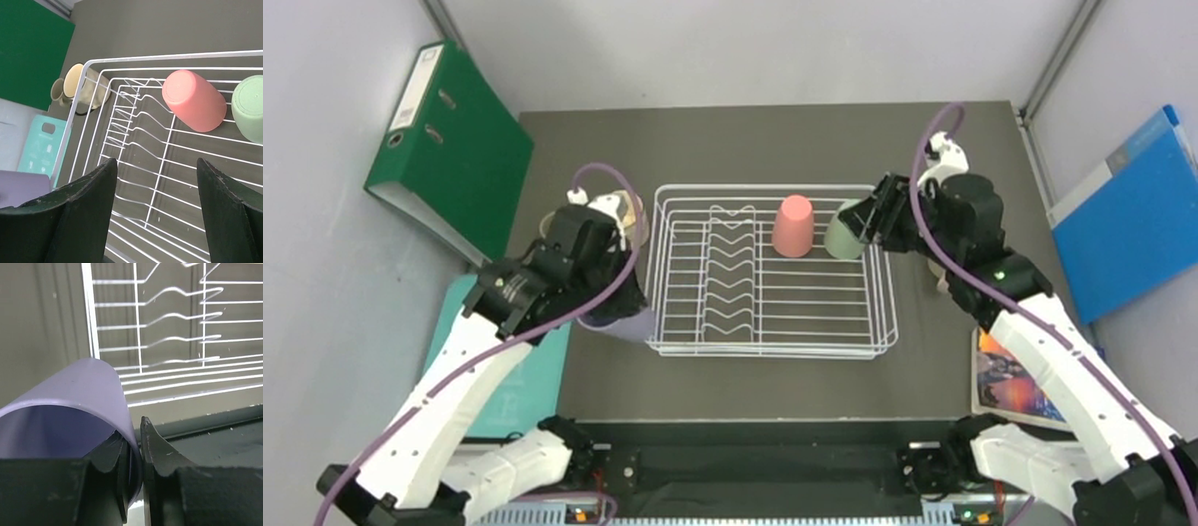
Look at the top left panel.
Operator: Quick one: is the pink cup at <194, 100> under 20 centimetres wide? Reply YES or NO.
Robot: YES
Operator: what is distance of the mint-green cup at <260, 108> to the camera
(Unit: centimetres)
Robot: 23.2 centimetres
